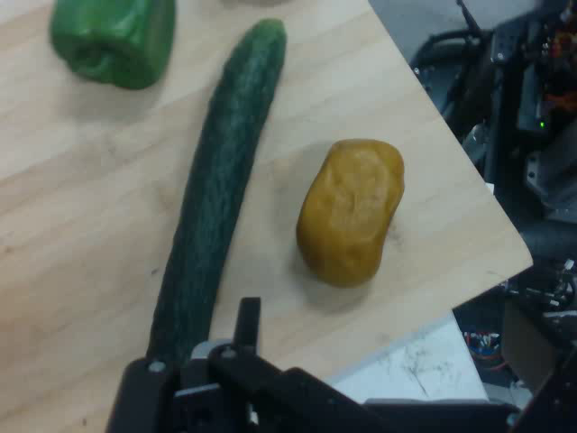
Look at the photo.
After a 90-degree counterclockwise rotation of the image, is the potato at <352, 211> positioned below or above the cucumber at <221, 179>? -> Above.
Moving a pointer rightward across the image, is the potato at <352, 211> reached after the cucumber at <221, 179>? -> Yes.
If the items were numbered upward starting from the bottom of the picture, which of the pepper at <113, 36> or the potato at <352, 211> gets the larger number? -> The pepper.
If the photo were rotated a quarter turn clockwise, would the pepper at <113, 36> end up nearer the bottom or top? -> Top.
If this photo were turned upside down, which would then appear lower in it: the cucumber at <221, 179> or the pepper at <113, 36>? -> The pepper.
